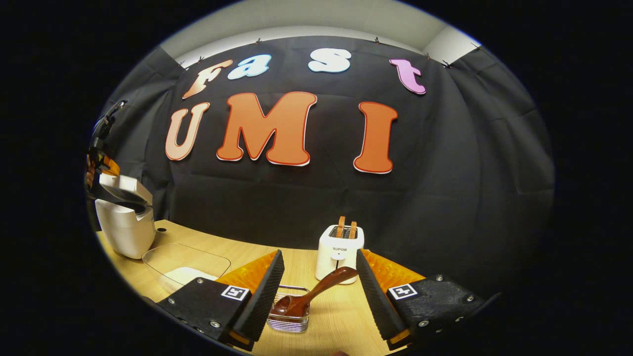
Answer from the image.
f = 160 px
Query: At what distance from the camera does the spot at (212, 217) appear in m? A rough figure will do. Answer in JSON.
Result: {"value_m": 0.58}
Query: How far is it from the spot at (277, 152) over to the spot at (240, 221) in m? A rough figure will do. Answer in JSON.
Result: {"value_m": 0.37}
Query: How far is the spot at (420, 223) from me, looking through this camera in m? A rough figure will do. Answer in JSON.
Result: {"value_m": 0.58}
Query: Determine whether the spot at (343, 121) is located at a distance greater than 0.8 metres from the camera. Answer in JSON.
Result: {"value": false}
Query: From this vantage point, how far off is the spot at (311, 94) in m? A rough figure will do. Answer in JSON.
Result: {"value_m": 0.54}
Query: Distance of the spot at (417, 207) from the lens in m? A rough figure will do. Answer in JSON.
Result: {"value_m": 0.58}
